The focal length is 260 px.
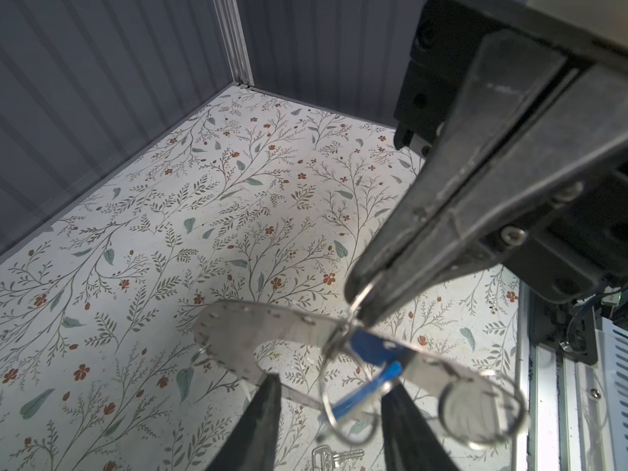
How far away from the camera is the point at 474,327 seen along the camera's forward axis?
1.082 ft

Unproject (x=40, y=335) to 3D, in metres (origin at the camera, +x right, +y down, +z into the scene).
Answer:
(-0.346, 0.118, 0.357)

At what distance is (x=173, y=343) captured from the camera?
0.342 metres

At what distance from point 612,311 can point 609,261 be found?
400 millimetres

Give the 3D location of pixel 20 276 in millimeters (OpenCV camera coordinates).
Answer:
(-422, 55, 409)

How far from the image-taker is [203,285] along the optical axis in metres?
0.385

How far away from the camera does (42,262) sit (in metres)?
0.420

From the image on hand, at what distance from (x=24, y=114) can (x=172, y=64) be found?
276mm

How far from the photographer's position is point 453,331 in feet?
1.080

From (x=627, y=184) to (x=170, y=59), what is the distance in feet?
2.400

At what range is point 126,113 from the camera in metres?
0.545

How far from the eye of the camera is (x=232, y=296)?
1.223 feet

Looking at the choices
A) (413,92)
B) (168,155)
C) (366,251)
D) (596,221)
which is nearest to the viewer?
(366,251)

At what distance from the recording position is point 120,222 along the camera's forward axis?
1.500ft

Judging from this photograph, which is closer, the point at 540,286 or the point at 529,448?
the point at 540,286

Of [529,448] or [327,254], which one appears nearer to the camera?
[529,448]

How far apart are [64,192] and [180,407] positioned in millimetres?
437
